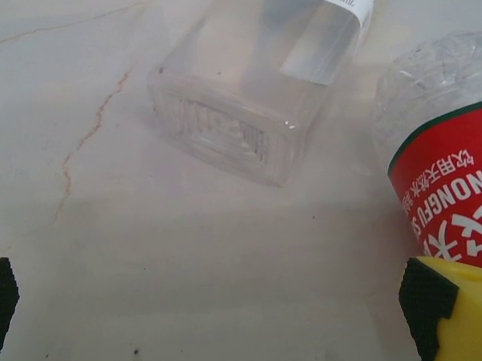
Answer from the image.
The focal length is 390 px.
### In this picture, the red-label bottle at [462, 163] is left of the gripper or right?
Going by the photo, right.

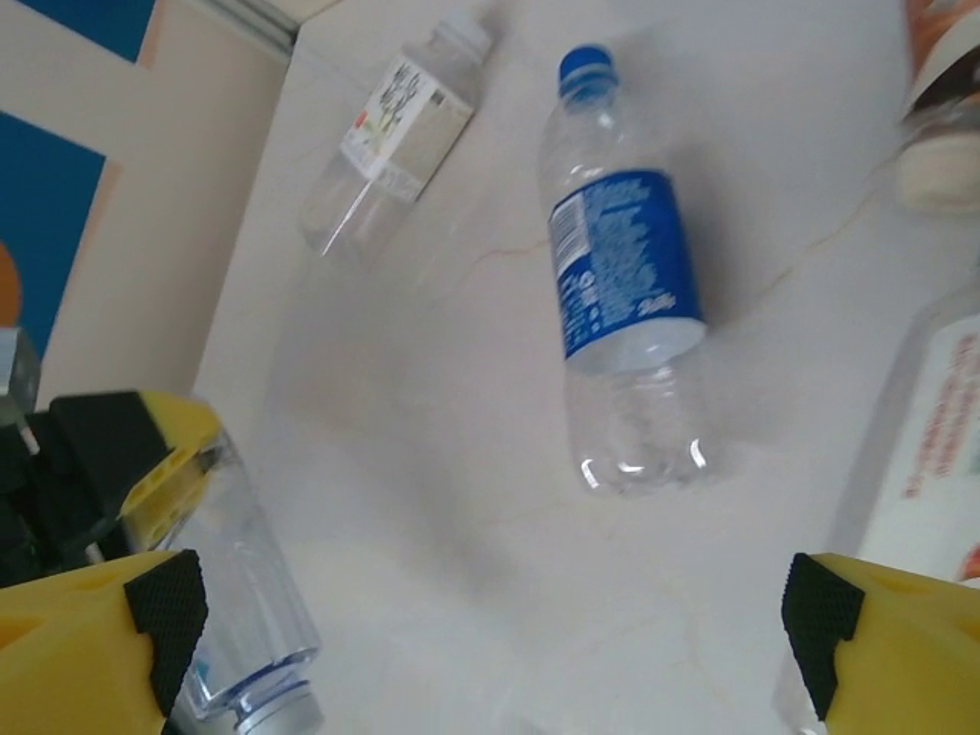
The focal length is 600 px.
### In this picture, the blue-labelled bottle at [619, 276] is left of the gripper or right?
Going by the photo, right.

